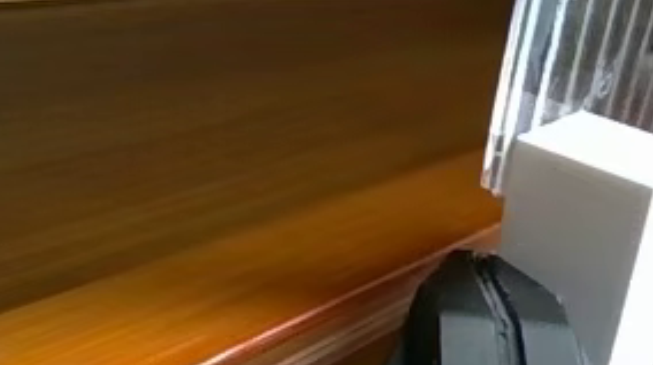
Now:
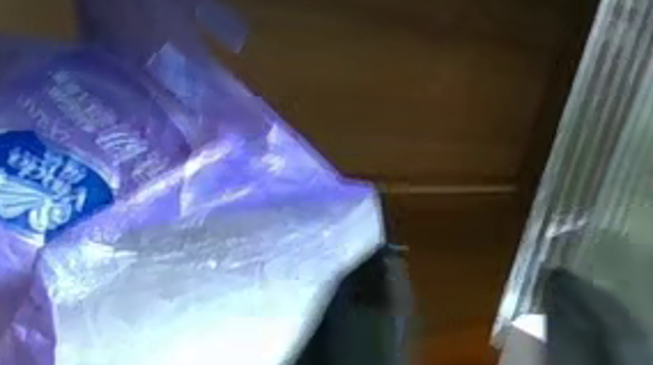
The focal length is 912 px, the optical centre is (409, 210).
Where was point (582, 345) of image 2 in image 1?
on the gripper
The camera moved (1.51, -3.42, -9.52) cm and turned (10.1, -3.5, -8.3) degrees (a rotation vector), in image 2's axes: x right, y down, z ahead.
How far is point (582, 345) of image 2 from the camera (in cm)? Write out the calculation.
In image 1: it moves with the camera, so can't triangulate
Estimated depth ≈ 9.9 cm
